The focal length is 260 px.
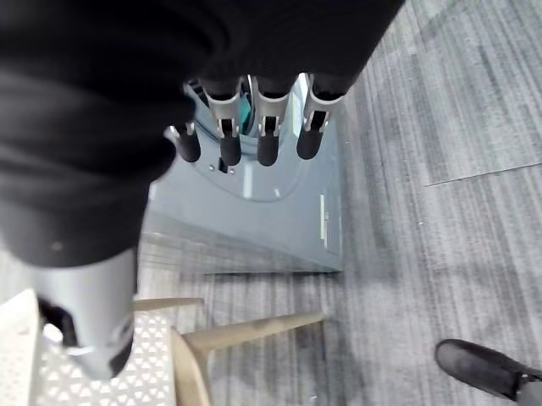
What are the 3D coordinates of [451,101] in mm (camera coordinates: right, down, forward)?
(459, -286, 653)

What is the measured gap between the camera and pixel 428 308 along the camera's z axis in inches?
22.66

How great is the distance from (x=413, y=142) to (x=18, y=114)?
77.9 centimetres

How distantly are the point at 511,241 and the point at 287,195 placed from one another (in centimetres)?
45.8

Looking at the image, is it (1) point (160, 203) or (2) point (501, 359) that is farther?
(2) point (501, 359)

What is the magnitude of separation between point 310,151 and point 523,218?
23.82 inches

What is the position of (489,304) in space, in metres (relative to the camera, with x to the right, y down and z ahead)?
(0.443, 0.172, 0.525)

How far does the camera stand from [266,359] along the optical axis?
2.478 feet

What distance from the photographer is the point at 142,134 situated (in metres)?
0.06

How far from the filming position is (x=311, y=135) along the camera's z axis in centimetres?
15.6

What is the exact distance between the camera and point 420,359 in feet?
1.85

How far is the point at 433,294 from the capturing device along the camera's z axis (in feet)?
1.89

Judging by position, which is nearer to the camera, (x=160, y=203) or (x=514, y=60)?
(x=160, y=203)

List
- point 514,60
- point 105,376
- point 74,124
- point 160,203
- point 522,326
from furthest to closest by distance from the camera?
1. point 514,60
2. point 522,326
3. point 160,203
4. point 105,376
5. point 74,124

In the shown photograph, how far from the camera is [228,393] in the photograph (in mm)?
806

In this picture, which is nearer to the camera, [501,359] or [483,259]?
[501,359]

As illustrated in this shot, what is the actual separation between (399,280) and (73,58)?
0.69m

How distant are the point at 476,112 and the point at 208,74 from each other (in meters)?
0.77

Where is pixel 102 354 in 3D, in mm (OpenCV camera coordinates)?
(-51, 43, 83)

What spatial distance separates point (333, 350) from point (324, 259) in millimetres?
237

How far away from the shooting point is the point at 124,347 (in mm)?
90

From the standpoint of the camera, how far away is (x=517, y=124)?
570mm

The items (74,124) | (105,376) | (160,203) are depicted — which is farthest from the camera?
(160,203)
